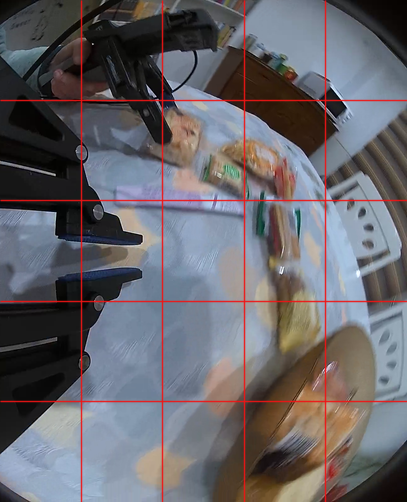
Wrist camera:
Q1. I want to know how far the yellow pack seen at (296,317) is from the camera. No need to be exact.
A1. 15 centimeters

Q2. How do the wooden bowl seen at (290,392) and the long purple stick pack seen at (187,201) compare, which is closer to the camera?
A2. The wooden bowl

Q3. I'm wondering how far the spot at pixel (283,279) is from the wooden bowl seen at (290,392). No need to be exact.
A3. 11 centimeters

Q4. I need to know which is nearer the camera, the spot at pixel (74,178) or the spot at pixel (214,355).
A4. The spot at pixel (74,178)

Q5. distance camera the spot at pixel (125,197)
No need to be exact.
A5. 16 centimeters

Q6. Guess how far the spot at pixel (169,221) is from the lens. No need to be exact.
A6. 16 centimeters

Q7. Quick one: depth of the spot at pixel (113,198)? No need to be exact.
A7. 15 centimeters

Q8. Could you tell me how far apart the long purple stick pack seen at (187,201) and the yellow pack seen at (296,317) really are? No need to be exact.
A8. 15 centimeters

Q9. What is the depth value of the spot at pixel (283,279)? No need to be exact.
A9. 17 centimeters

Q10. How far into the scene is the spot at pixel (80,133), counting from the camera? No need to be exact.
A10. 16 centimeters

